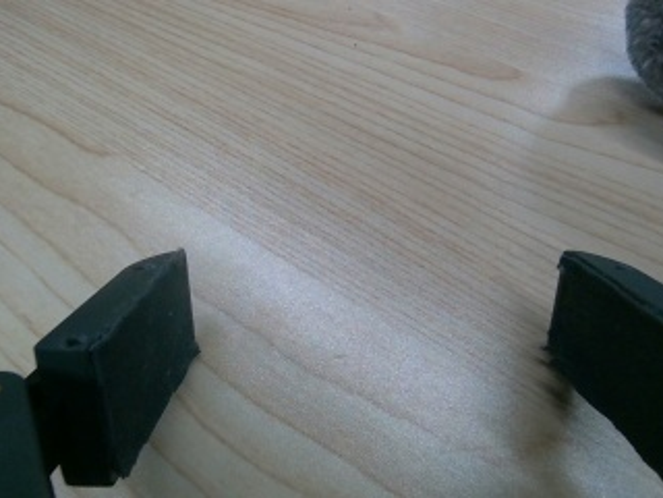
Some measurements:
Query: For this image, determine the depth of the point at <139, 171>. I need it in centimeters. Round it.
Result: Close to 12 cm.
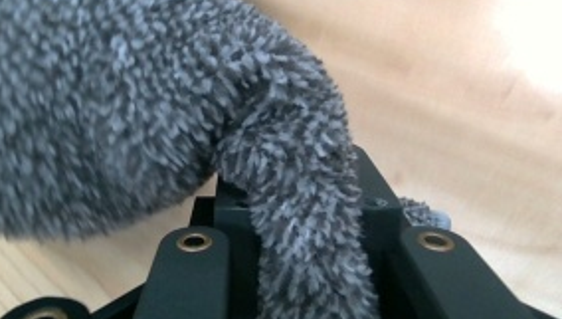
Query: For this image, determine the depth of the grey cloth near <133, 90>. I need it in centimeters. Round it.
Result: Close to 8 cm.
